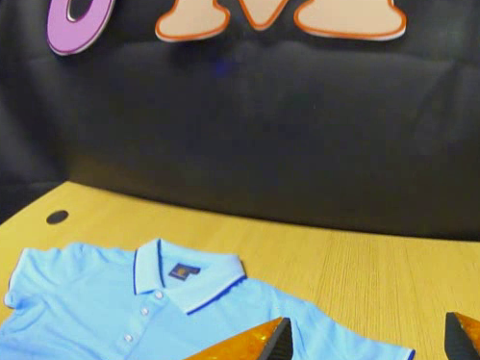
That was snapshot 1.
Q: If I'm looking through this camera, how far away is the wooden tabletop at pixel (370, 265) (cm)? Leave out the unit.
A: 38.5
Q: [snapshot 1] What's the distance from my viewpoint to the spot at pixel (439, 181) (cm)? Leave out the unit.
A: 39.5
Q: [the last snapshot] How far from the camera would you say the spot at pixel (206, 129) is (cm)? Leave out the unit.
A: 48.0
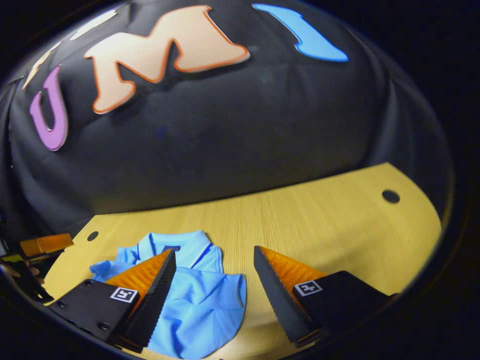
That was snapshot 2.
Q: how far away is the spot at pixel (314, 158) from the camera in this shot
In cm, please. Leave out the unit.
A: 35.1
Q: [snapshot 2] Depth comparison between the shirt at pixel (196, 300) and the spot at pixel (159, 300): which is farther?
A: shirt at pixel (196, 300)
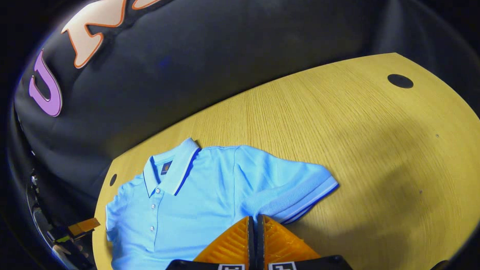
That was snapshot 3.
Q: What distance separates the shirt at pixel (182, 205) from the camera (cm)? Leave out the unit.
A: 22.8
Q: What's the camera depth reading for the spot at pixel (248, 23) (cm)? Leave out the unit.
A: 24.4
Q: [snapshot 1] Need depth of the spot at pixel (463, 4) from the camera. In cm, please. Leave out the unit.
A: 26.8
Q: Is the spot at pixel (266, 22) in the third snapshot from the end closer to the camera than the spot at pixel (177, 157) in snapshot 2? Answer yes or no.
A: No.
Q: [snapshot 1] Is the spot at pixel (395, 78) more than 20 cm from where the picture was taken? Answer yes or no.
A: Yes.
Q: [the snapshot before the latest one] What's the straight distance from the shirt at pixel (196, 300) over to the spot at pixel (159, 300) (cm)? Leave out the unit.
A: 13.1
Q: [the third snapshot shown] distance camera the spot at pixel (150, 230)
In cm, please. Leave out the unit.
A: 21.6
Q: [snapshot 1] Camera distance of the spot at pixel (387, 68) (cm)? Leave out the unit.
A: 35.0
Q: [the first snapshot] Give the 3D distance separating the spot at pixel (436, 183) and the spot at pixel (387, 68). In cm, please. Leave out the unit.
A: 21.5
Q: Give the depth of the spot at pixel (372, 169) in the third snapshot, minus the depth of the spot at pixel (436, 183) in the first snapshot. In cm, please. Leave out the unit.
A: -26.3
